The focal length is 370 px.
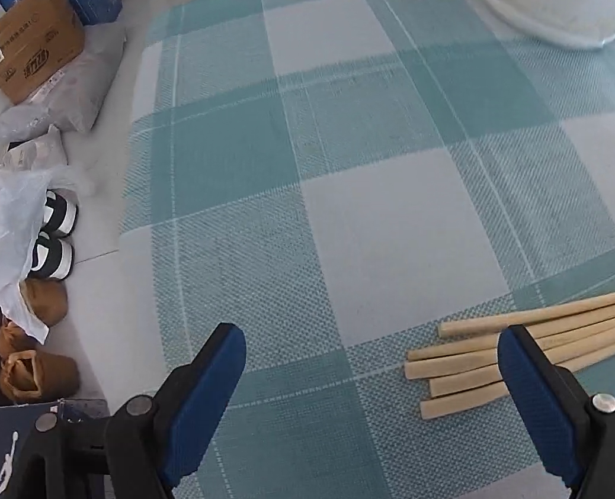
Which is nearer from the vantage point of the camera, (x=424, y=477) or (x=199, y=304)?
(x=424, y=477)

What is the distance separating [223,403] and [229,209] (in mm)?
89

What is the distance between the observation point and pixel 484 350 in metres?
0.122

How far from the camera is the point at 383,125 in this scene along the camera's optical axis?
0.542 feet

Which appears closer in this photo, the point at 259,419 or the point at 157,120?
the point at 259,419

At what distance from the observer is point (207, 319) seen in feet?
0.473

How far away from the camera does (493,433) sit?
0.112m

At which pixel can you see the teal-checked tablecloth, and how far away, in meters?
[371, 128], 0.165 meters

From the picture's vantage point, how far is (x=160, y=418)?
72 millimetres

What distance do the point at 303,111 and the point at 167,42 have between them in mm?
130

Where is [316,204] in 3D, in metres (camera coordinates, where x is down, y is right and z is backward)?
(-0.019, 0.004, -0.155)

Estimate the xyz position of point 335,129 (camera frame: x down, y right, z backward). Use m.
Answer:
(-0.057, 0.012, -0.168)

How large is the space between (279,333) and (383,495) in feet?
0.244

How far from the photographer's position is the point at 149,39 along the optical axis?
8.67 inches

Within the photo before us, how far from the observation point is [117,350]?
59.6cm

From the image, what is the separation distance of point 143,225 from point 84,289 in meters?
0.619

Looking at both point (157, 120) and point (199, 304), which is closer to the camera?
point (199, 304)

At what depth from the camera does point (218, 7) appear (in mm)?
222

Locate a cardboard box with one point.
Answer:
(33,39)
